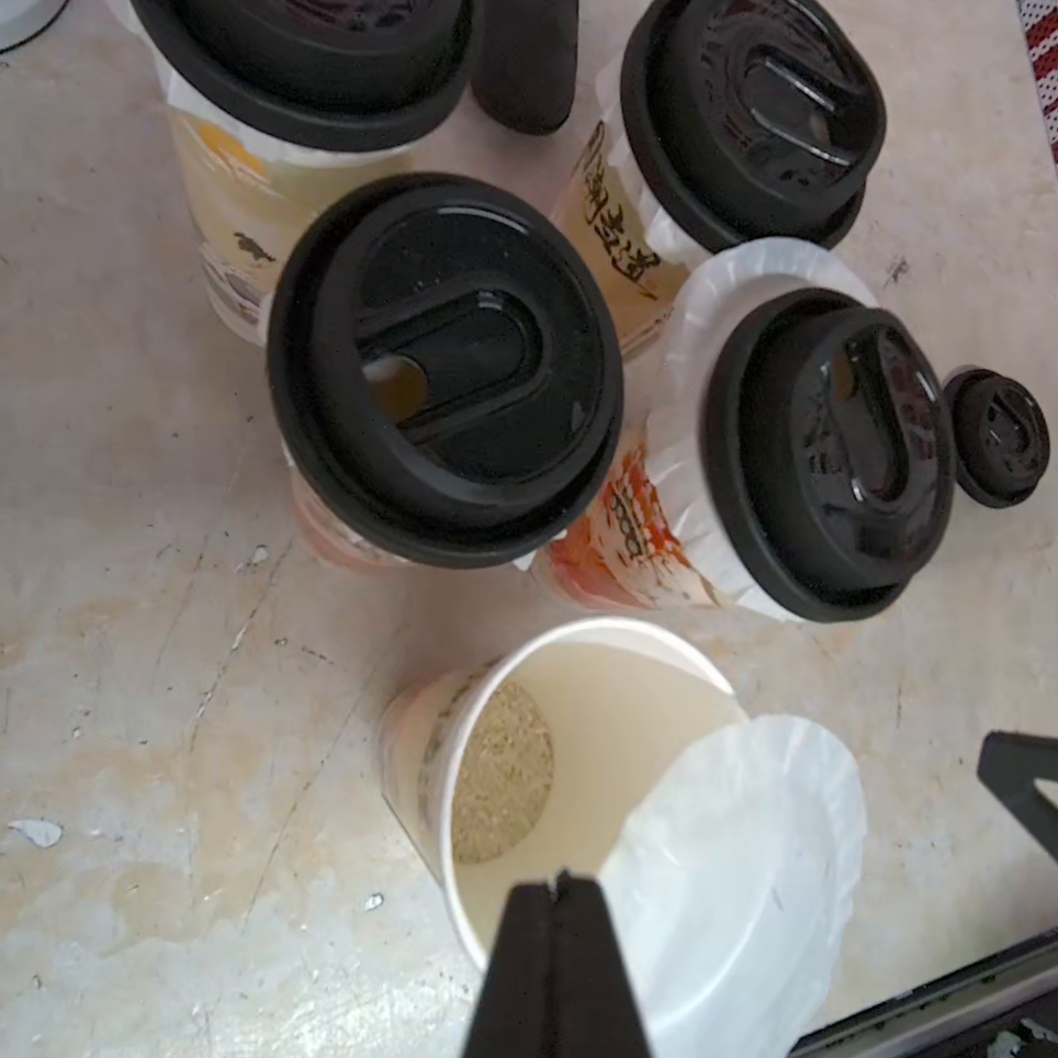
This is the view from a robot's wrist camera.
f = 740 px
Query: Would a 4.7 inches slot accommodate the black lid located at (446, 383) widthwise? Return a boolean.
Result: true
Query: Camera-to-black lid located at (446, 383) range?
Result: approximately 6.4 inches
